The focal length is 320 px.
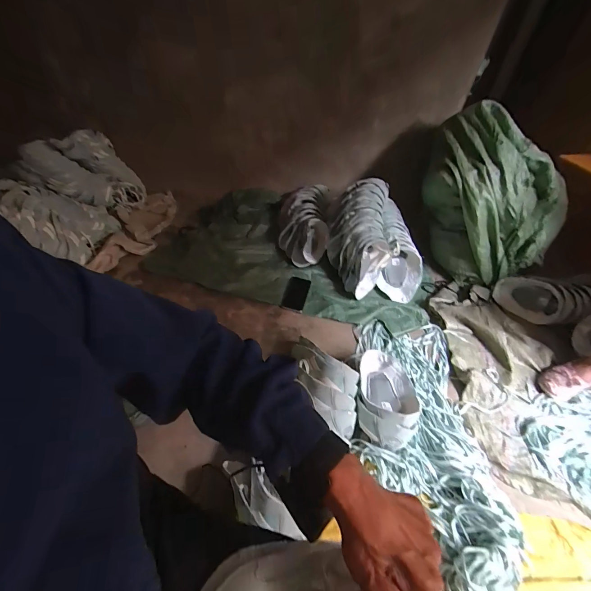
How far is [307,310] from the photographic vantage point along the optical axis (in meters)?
1.122

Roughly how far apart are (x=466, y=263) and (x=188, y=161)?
1231 mm

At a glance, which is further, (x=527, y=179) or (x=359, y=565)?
(x=527, y=179)

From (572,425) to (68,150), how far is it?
1.963 m

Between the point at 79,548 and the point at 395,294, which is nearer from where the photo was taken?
the point at 79,548

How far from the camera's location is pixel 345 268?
3.833ft

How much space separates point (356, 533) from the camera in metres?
0.242

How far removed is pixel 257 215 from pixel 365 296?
2.027 feet

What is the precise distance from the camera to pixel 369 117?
123.7 cm

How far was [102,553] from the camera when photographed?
0.231m

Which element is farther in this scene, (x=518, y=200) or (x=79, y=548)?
(x=518, y=200)

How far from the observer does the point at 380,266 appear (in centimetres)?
118.8

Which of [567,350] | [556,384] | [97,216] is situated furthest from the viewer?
[97,216]

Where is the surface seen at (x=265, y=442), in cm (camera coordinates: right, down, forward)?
(-2.5, 12.1, 26.1)

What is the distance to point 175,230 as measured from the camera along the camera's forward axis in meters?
1.467

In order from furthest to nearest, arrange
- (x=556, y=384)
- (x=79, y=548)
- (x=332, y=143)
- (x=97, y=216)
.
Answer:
(x=332, y=143)
(x=97, y=216)
(x=556, y=384)
(x=79, y=548)

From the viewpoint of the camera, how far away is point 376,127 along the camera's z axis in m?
1.256

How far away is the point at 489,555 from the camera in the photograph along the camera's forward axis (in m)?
0.605

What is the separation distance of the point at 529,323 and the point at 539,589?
822mm

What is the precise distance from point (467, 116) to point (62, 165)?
1524mm

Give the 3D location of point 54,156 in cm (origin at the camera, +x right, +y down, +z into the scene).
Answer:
(-97.0, -55.9, 126.7)

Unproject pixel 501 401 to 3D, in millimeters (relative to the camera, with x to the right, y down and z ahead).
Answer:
(601, 310, 921)

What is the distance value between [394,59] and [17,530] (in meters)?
1.293
